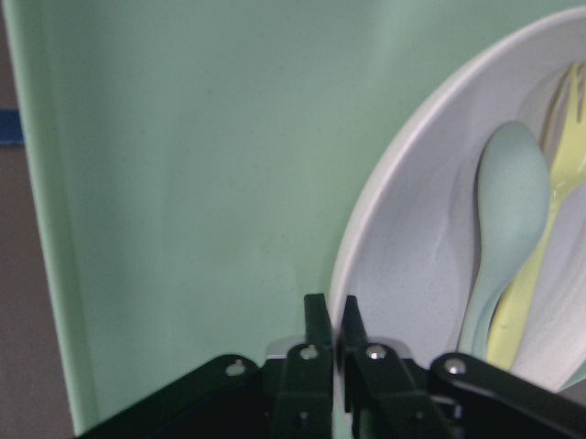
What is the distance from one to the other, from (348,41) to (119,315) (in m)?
0.120

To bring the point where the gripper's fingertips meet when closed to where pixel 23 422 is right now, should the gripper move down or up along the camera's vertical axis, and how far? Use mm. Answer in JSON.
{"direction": "down", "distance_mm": 27}

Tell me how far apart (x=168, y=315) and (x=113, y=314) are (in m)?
0.018

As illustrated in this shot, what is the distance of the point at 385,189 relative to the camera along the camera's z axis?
6.07 inches

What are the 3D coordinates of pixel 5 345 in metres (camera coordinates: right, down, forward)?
(-0.088, 0.038, 0.126)

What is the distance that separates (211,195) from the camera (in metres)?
0.141

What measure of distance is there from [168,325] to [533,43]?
16.8cm

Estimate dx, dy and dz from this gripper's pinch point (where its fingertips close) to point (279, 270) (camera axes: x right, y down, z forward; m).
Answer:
(-0.019, -0.019, 0.003)

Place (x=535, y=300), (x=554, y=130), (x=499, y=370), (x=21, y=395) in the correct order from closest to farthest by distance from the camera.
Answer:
1. (x=499, y=370)
2. (x=21, y=395)
3. (x=554, y=130)
4. (x=535, y=300)

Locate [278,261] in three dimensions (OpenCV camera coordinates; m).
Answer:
(-0.008, 0.016, 0.161)

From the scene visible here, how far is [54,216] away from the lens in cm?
12.1

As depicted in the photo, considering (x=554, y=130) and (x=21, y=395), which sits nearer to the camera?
(x=21, y=395)

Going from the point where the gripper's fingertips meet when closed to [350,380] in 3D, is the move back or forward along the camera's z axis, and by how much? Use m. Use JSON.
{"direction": "back", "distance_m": 0.042}

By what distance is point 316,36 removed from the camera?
0.143 metres

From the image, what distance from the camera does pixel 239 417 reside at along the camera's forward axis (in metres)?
0.104

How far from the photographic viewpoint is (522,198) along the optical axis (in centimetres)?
17.9

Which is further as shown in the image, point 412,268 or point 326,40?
point 412,268

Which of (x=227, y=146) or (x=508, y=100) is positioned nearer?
(x=227, y=146)

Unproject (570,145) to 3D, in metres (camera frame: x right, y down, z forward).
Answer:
(0.116, -0.031, 0.184)

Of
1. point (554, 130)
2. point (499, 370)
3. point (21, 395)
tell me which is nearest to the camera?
point (499, 370)

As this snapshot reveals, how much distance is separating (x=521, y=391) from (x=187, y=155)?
11.0cm

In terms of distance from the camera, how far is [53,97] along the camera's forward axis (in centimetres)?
11.4

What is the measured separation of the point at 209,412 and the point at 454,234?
0.132 metres

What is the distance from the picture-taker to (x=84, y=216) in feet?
0.411

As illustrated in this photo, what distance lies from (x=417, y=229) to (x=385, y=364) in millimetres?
82

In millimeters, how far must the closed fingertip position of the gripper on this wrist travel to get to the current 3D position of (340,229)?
36

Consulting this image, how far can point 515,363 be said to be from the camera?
236 millimetres
